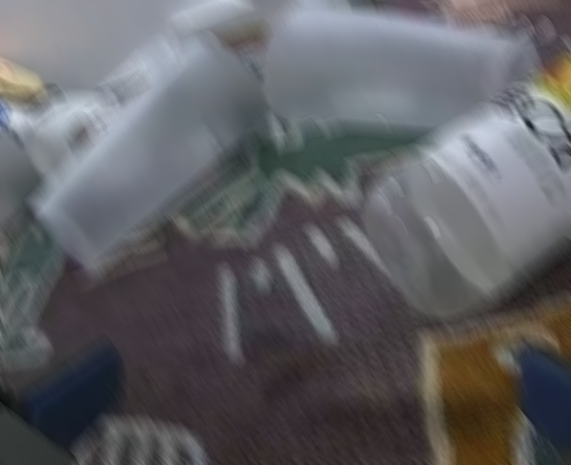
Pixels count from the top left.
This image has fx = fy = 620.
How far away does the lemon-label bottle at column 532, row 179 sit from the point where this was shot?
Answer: 19.5 cm
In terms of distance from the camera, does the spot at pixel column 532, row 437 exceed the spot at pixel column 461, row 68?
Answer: nope
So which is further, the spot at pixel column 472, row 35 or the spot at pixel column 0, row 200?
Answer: the spot at pixel column 0, row 200
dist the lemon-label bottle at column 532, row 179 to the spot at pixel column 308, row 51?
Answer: 19.5 cm
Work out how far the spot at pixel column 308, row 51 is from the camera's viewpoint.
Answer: 35.5 cm
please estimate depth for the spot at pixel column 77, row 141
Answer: 40.2 cm
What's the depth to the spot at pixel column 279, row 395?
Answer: 22.8 cm
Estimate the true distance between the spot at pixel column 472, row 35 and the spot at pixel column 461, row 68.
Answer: 1.8 cm
